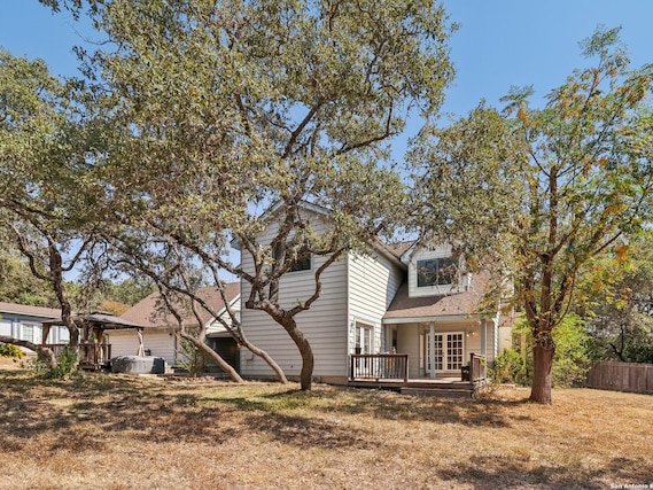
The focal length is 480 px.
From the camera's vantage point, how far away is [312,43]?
8.75m

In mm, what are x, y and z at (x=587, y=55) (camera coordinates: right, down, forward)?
(6268, -4555, 11316)

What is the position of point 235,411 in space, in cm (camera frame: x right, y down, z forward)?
(-189, 348, 1007)

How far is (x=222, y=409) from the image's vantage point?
10266 mm

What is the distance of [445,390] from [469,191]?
24.2 ft

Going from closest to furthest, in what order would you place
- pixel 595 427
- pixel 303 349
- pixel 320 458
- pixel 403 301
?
1. pixel 320 458
2. pixel 595 427
3. pixel 303 349
4. pixel 403 301

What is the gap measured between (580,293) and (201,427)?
30.7ft

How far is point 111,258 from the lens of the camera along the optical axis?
14.4 metres

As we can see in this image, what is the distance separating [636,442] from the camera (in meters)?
8.55

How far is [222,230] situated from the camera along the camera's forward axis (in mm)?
8447

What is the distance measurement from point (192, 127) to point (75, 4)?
3.35 m

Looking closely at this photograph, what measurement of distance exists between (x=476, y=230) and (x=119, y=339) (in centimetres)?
2142

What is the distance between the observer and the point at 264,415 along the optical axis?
972 cm

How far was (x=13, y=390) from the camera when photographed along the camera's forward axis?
11082 millimetres

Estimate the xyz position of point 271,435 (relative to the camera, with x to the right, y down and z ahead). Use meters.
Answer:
(-0.94, 3.27, 8.25)

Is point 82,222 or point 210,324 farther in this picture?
point 210,324

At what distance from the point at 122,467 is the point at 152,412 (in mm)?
3676

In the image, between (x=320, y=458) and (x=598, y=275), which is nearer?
(x=320, y=458)

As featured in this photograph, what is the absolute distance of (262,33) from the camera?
8997 millimetres

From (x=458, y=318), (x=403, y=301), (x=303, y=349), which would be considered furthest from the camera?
(x=403, y=301)

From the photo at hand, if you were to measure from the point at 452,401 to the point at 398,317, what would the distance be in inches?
211

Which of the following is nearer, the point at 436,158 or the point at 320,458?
the point at 320,458

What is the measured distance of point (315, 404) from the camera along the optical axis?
439 inches
